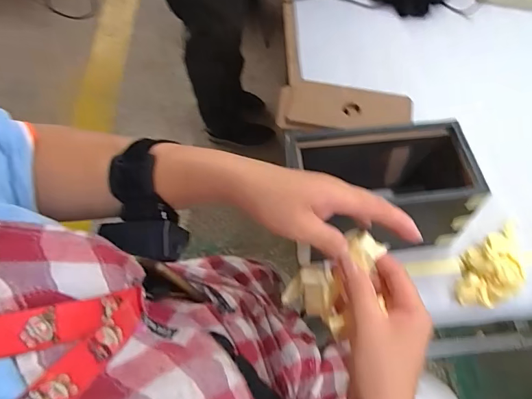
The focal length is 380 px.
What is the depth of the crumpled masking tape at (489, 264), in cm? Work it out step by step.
Endpoints: (492, 231), (492, 307)
Physical size ≈ 9.8 cm
Apparent size = 307 − 231 = 76 px
Depth = focal length × physical size / apparent size = 380 × 9.8 / 76 = 49.0 cm
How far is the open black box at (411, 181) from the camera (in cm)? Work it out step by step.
Endpoints: (286, 164), (471, 150)
Physical size ≈ 23.8 cm
Apparent size = √((471 − 286)² + (164 − 150)²) = 186 px
Depth = focal length × physical size / apparent size = 380 × 23.8 / 186 = 48.6 cm
